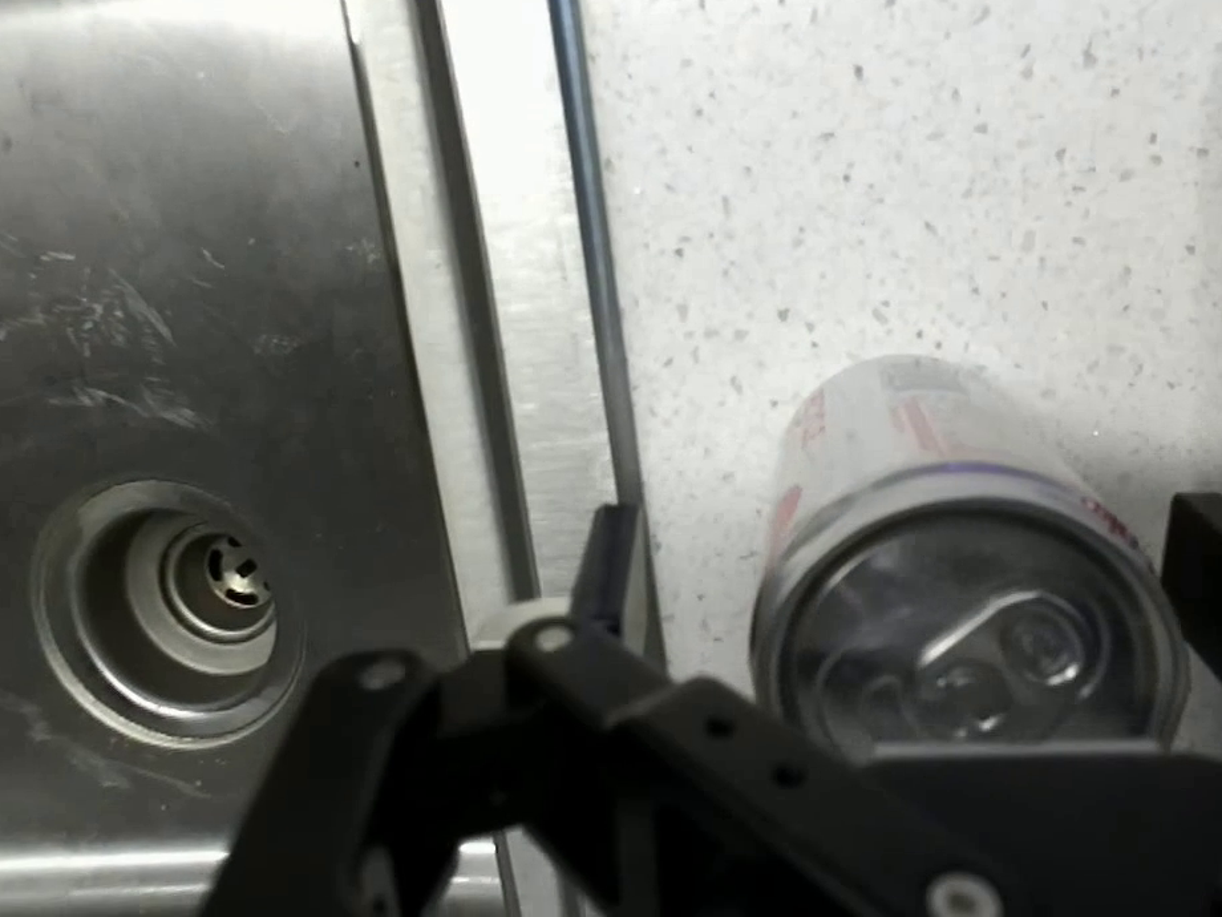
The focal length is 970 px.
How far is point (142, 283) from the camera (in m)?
0.349
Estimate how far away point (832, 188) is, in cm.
21.8
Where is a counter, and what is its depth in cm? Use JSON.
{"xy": [927, 198], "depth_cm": 21.6}
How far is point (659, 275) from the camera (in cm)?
22.4
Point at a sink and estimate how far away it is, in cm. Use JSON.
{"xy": [237, 293], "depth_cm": 34.7}
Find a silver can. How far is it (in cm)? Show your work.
Position in the image: (953, 558)
Endpoints: (766, 562), (1139, 545)
Size in the image = sqrt((1139 - 766)**2 + (562 - 545)**2) = 373 px
True size ~ 5.0 cm
Depth = focal length * true size / size in the image = 970 * 5.0 / 373 = 13.0 cm
